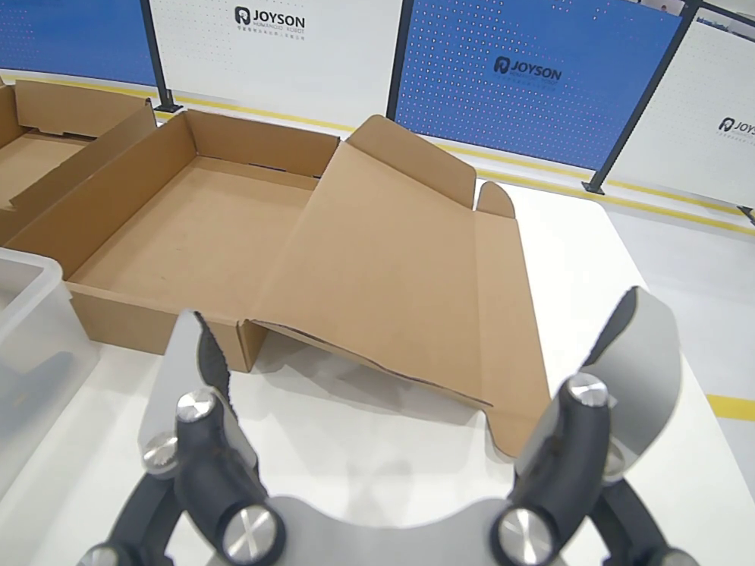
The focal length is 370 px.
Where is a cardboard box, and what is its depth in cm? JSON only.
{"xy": [375, 264], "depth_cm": 35.2}
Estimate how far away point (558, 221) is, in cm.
54.2
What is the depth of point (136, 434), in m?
0.256
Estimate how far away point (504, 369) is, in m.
0.341
